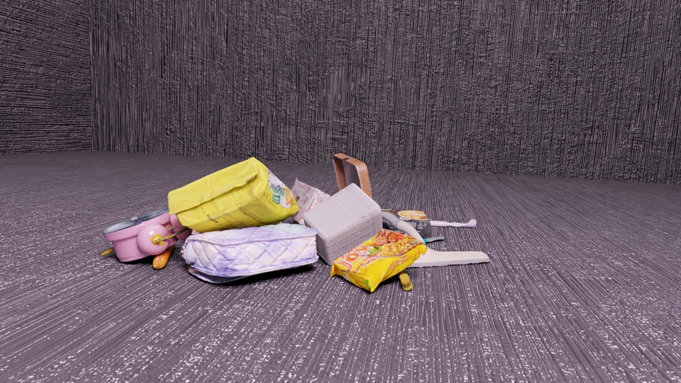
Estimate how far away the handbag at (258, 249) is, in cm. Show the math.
Edge pixels: (184, 260), (315, 243)
True size ≈ 21.4 cm
Size in the image = √((315 - 184)² + (260 - 243)²) = 132 px
Focal length ≈ 490 px
Distance = focal length × true size / size in the image = 490 × 21.4 / 132 = 79.4 cm
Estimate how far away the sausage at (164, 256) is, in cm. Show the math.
Edge pixels: (171, 246), (159, 269)
True size ≈ 4.5 cm
Size in the image = √((171 - 159)² + (269 - 246)²) = 26 px
Distance = focal length × true size / size in the image = 490 × 4.5 / 26 = 84.8 cm
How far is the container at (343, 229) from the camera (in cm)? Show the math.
Edge pixels: (317, 251), (380, 207)
True size ≈ 13.7 cm
Size in the image = √((380 - 317)² + (251 - 207)²) = 77 px
Distance = focal length × true size / size in the image = 490 × 13.7 / 77 = 87.2 cm
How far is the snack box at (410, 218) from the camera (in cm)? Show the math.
Edge pixels: (387, 209), (429, 237)
True size ≈ 11.9 cm
Size in the image = √((429 - 387)² + (237 - 209)²) = 50 px
Distance = focal length × true size / size in the image = 490 × 11.9 / 50 = 116.6 cm
